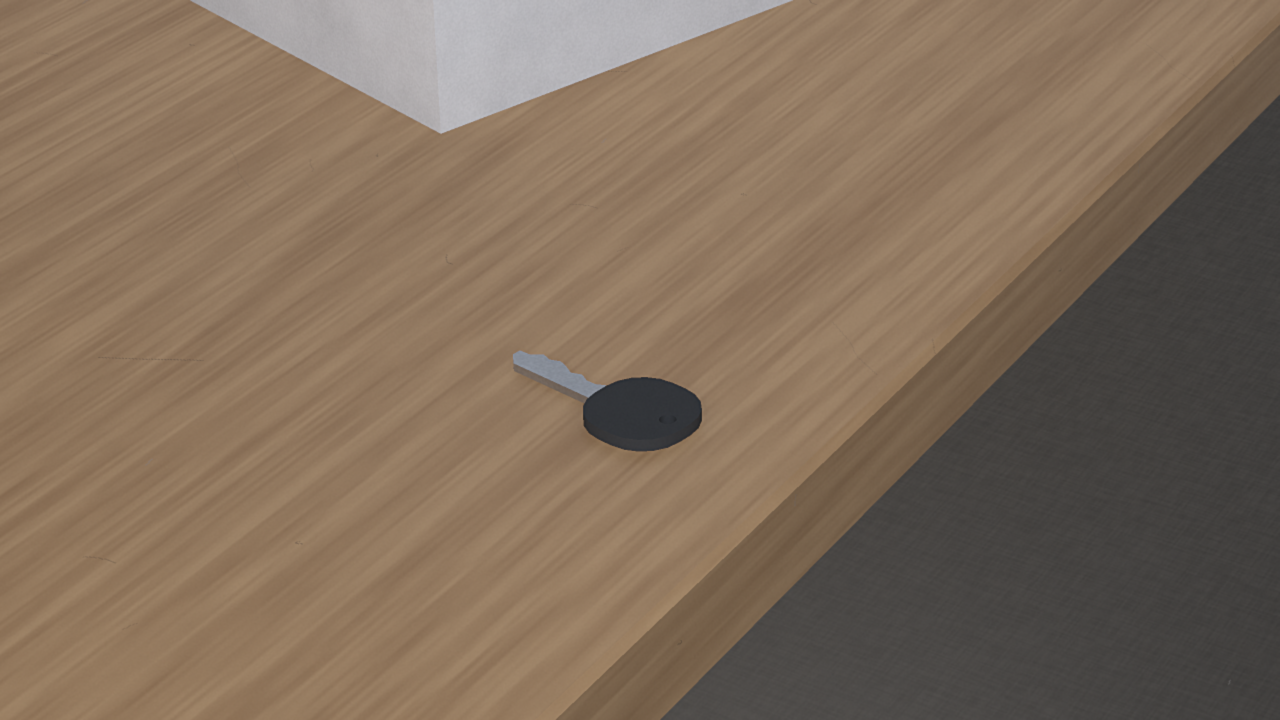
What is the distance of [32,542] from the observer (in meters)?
0.608

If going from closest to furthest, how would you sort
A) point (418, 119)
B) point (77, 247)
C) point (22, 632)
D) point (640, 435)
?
point (22, 632), point (640, 435), point (77, 247), point (418, 119)

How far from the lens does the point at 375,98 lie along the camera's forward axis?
2.617ft

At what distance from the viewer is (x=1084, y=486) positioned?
1.914 m

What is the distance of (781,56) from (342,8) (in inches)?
5.07

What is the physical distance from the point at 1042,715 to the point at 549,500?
3.697 feet

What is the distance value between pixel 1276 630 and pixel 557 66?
1.091 metres

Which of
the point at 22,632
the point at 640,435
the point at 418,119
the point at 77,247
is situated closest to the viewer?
the point at 22,632

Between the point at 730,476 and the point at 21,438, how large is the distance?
0.164 meters

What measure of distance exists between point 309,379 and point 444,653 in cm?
11.6

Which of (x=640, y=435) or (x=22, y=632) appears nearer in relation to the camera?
(x=22, y=632)

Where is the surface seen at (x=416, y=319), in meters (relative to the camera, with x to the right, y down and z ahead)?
(-0.055, -0.010, 0.689)

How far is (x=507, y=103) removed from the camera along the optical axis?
2.593ft

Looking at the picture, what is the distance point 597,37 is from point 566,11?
0.016 m

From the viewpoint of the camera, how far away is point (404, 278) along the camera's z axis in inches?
27.83

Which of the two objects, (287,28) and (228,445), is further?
(287,28)

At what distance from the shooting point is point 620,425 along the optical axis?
639 millimetres

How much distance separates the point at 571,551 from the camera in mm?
602

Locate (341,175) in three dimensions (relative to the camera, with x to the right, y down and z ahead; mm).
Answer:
(-81, -50, 757)

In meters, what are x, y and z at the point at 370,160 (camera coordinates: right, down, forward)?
(-0.074, -0.055, 0.764)

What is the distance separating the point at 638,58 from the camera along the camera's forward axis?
0.818 metres

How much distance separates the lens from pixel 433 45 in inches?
30.12
